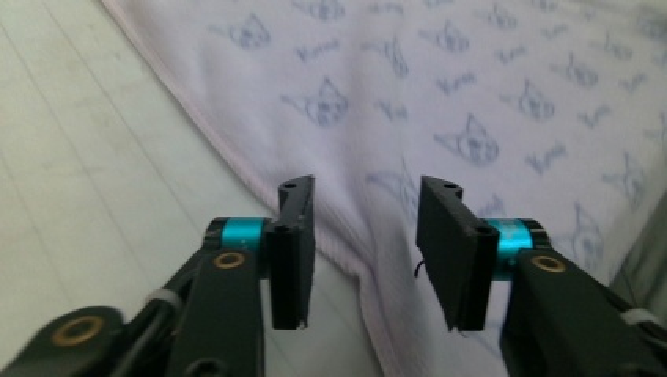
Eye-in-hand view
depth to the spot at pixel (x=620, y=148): 17.6 centimeters
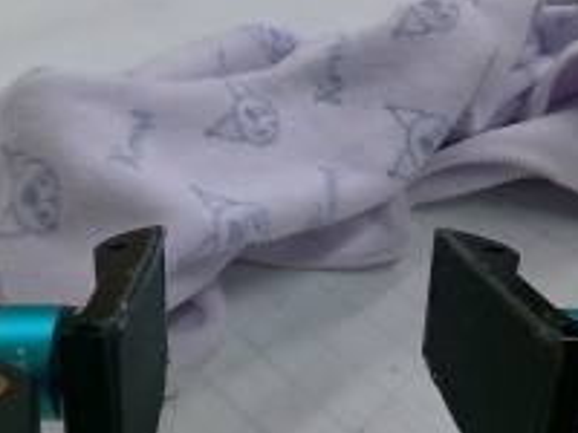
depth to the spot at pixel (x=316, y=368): 19.6 centimeters
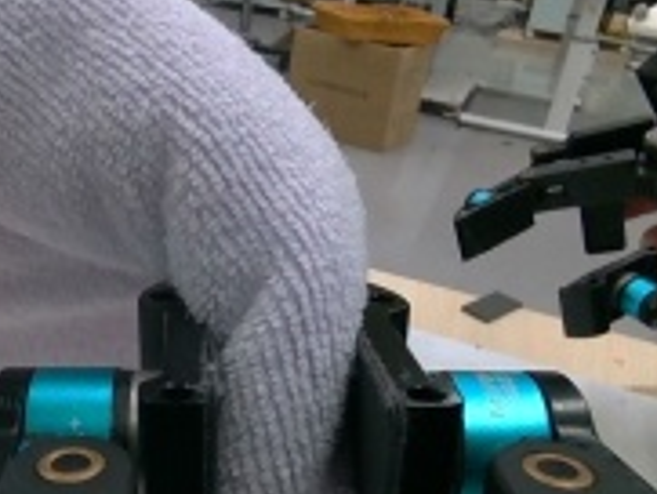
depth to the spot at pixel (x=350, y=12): 286.5 centimeters
